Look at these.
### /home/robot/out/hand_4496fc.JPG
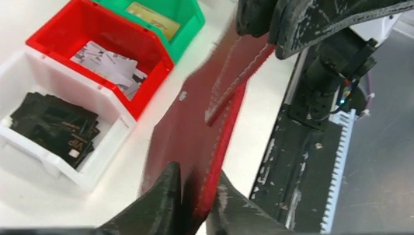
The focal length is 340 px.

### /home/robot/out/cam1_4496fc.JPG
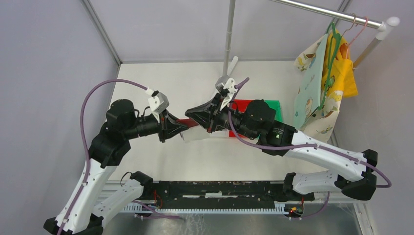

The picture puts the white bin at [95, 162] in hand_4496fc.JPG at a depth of 0.43 meters.
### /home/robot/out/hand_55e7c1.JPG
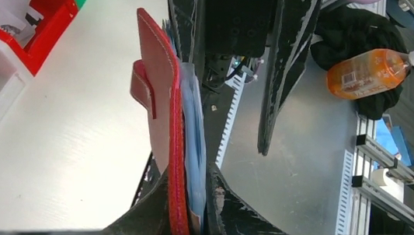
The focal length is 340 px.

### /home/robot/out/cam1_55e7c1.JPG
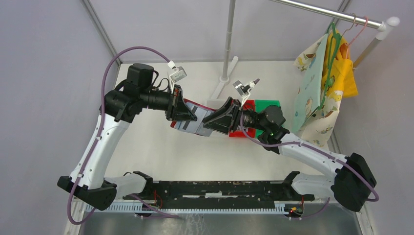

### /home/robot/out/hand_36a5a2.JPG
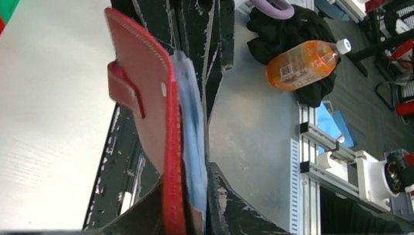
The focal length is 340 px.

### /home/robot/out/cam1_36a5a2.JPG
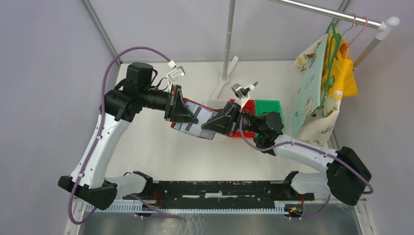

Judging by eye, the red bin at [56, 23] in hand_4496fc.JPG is 0.49 meters from the camera.
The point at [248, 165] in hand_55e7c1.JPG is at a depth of 0.63 meters.
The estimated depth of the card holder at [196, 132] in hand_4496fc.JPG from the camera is 0.14 meters.
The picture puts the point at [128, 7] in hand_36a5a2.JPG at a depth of 0.17 meters.
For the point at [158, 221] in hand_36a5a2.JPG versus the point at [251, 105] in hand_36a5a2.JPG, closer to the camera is the point at [158, 221] in hand_36a5a2.JPG.
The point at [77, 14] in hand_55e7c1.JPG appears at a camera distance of 0.50 meters.
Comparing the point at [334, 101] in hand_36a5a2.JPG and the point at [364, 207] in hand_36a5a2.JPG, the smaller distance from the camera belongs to the point at [364, 207] in hand_36a5a2.JPG.
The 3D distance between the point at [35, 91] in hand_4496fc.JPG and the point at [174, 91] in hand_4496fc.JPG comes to 0.21 meters.
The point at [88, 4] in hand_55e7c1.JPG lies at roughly 0.52 meters from the camera.
